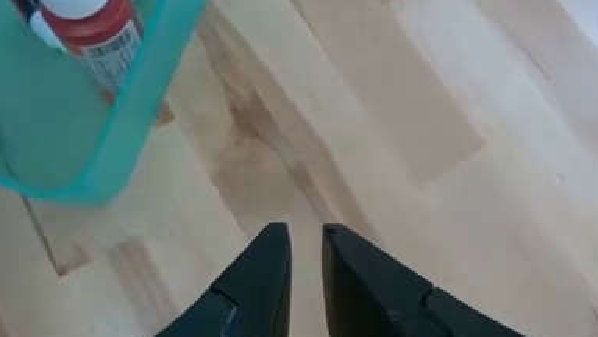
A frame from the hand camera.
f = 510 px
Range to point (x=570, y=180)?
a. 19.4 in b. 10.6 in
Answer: b
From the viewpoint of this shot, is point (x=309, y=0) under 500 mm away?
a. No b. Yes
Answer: b
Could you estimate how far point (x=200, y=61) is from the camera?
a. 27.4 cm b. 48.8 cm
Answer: a
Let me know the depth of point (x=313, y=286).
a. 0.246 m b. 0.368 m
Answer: a
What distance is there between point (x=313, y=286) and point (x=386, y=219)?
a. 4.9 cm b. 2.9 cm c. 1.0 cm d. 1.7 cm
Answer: a
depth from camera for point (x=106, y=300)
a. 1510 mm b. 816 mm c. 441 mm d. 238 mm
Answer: d
